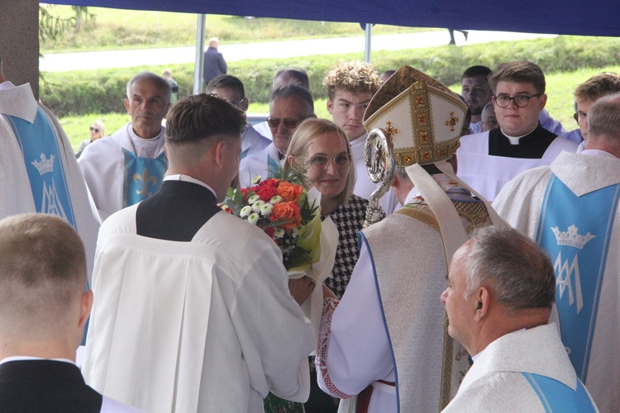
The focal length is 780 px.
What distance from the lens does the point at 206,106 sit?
2.61 metres

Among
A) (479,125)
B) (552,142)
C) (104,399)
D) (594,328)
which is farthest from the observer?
(479,125)

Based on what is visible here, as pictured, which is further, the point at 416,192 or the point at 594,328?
the point at 594,328

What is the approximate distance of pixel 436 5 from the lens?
8.02 metres

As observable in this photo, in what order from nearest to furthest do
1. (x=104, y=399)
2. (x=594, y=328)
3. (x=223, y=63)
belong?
(x=104, y=399)
(x=594, y=328)
(x=223, y=63)

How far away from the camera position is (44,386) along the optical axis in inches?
60.2

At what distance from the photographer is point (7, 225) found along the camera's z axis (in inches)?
66.2

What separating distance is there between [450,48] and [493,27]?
31.5 feet

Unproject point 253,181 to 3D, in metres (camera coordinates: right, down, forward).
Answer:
(-0.21, -0.10, 2.96)

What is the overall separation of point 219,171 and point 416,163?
0.72 meters

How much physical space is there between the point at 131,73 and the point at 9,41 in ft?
40.8

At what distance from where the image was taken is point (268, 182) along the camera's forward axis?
2.88 meters

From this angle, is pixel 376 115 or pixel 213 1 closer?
pixel 376 115

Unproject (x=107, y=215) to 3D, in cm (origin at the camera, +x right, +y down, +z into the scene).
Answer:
(-140, 6, 544)

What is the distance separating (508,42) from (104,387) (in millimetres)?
16329

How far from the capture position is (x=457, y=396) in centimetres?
184

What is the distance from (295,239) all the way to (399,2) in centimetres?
573

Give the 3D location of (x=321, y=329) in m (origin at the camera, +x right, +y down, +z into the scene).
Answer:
(0.04, 0.46, 2.91)

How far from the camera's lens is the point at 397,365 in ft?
8.89

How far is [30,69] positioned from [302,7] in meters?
3.90

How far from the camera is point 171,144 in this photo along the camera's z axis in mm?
2613

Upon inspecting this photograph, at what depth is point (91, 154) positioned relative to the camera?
5.61m

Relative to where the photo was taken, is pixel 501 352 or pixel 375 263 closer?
pixel 501 352
